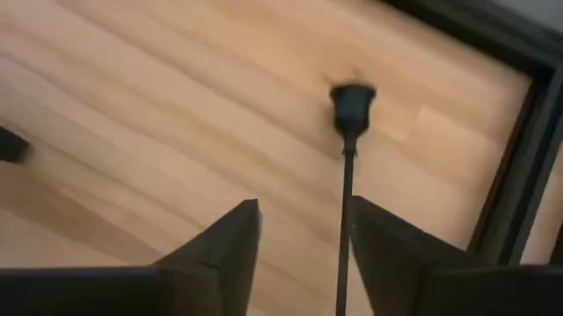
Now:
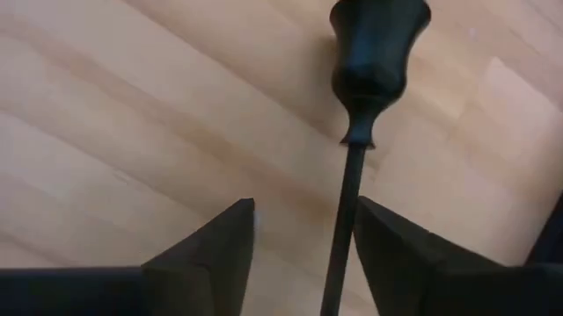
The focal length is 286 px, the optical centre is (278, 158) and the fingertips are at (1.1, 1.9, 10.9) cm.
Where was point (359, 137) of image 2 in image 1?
[350, 148]
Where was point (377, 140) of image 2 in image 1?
[358, 152]
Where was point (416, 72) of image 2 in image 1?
[374, 117]
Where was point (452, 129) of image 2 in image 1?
[402, 146]
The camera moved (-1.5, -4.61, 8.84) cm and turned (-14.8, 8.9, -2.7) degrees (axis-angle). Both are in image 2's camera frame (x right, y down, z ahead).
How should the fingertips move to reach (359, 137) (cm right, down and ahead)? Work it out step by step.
In image 1: (350, 148)
Lens distortion: small
Without the rotation = (350, 148) rotated by (14.8, -8.9, 2.7) degrees = (308, 75)
Parallax in y = 75 - 137 = -62 px
Pixels from centre = 75 - 158 = -83 px
Depth = (focal length · move down - pixels from centre · move ahead) / parallax = (286 · (-4.61) - (-83) · 8.84) / (-62) = (-1318.46 - (-733.72)) / (-62) = -584.74 / (-62) = 9.4 cm
Right of the camera = (x - centre x) · depth / focal length = (359 - 278) · 9.4 / 286 = 2.7 cm
Down from the camera = (y - centre y) · depth / focal length = (137 - 158) · 9.4 / 286 = -0.7 cm
Offset = (right, down, depth) - fingertips = (2.7, -0.7, 9.4) - (1.1, 1.9, 10.9) = (1.6, -2.6, -1.5) cm
Between the fingers? no
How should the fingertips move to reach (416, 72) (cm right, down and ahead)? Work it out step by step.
In image 1: (374, 117)
Lens distortion: small
Without the rotation = (374, 117) rotated by (14.8, -8.9, 2.7) degrees = (335, 44)
Parallax in x = 335 - 416 = -81 px
Pixels from centre = 335 - 278 = 57 px
Depth = (focal length · move right - pixels from centre · move ahead) / parallax = (286 · (-1.5) - 57 · 8.84) / (-81) = (-429 - 503.88) / (-81) = -932.88 / (-81) = 11.5 cm
Right of the camera = (x - centre x) · depth / focal length = (416 - 278) · 11.5 / 286 = 5.5 cm
Down from the camera = (y - centre y) · depth / focal length = (72 - 158) · 11.5 / 286 = -3.5 cm
Offset = (right, down, depth) - fingertips = (5.5, -3.5, 11.5) - (1.1, 1.9, 10.9) = (4.4, -5.4, 0.6) cm
Between the fingers? no
